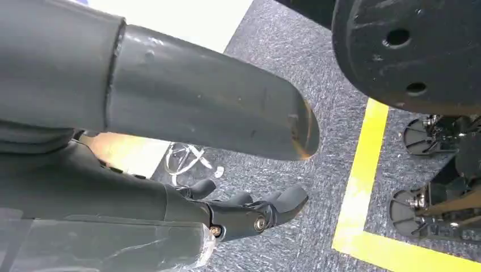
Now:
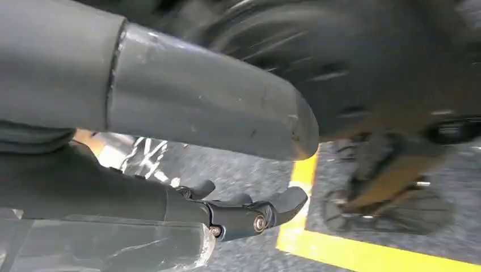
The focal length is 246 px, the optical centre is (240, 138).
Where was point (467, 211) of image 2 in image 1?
out of view
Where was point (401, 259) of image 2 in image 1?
out of view
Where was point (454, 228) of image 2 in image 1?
out of view
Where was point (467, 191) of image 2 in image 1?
out of view
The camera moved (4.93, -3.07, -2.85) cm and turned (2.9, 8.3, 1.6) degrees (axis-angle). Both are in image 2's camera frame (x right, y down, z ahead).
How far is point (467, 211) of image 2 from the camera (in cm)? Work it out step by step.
In image 1: out of view, so can't triangulate
Depth ≈ 44.8 cm
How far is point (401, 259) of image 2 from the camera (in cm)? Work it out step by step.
In image 1: out of view, so can't triangulate
Depth ≈ 46.7 cm
